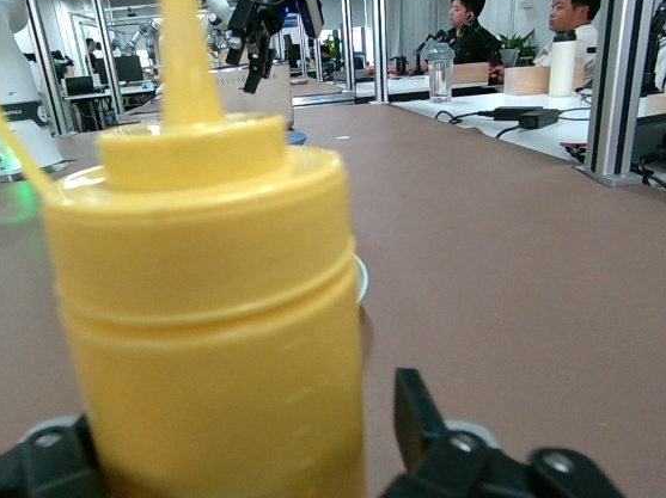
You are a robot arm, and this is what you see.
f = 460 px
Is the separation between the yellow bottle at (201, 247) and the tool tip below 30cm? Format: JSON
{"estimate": true}
